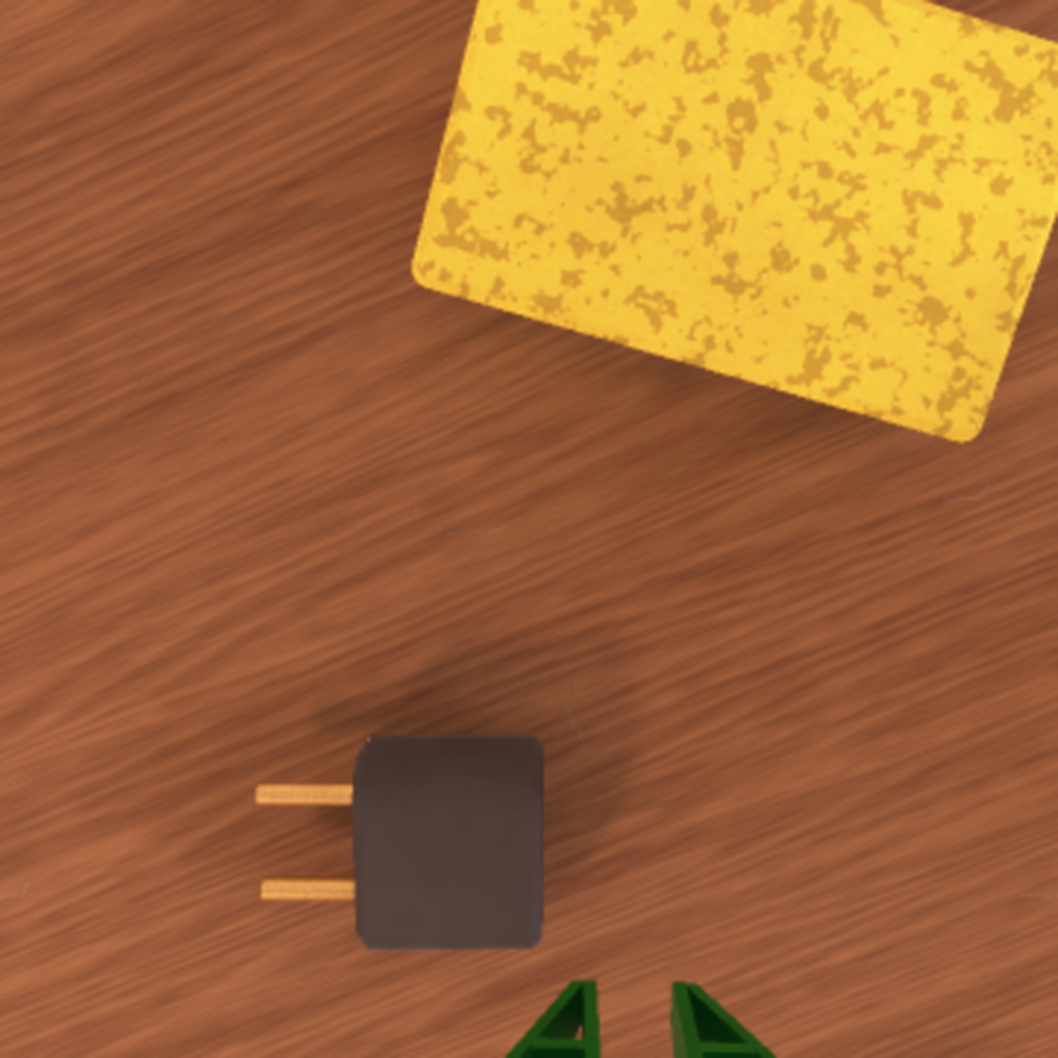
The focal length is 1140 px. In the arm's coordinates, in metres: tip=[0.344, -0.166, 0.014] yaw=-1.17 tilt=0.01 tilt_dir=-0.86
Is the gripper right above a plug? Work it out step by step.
Plug: at (433, 841)
Spot straight below the gripper: (609, 758)
Error right in the image ≈ -0.031 m
Error up in the image ≈ -0.007 m
Image right, in the arm's axes = (cos(yaw), sin(yaw)) = (cos(-1.17), sin(-1.17)) = (0.390, -0.921)
Image up, in the arm's axes = (-sin(yaw), cos(yaw)) = (0.921, 0.390)
Move = error right × image right + error up × image up = -0.031 × (0.390, -0.921) + (-0.007) × (0.921, 0.390) = (-0.019, 0.026) m
New position = tip + move = (0.344, -0.166) + (-0.019, 0.026) = (0.325, -0.140) m
Length of the move = √((-0.019)² + 0.026²) = 0.032 m
Lined up (within 0.02 m)? 0.032 ≥ 0.02, so no
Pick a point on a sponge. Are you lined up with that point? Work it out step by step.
Sponge: at (765, 189)
Spot straight below the gripper: (609, 758)
Error right in the image ≈ 0.019 m
Error up in the image ≈ 0.104 m
Image right, in the arm's axes = (cos(yaw), sin(yaw)) = (cos(-1.17), sin(-1.17)) = (0.390, -0.921)
Image up, in the arm's axes = (-sin(yaw), cos(yaw)) = (0.921, 0.390)
Move = error right × image right + error up × image up = 0.019 × (0.390, -0.921) + 0.104 × (0.921, 0.390) = (0.103, 0.023) m
New position = tip + move = (0.344, -0.166) + (0.103, 0.023) = (0.447, -0.143) m
Length of the move = √(0.103² + 0.023²) = 0.106 m
Lined up (within 0.02 m)? 0.106 ≥ 0.02, so no
